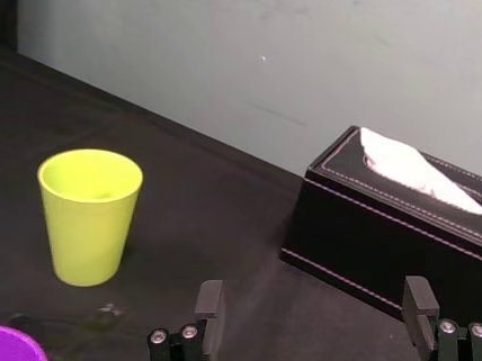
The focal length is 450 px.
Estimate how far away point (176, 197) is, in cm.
43.1
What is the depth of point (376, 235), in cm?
34.1
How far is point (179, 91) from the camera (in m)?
0.871
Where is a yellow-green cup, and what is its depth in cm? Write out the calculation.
Pixel: (90, 184)
Endpoints: (85, 150), (107, 279)
Size in pixels = √((107 - 85)² + (279 - 150)²) = 131 px
Actual size ≈ 9.4 cm
Distance = focal length × actual size / size in pixels = 450 × 9.4 / 131 = 32.3 cm
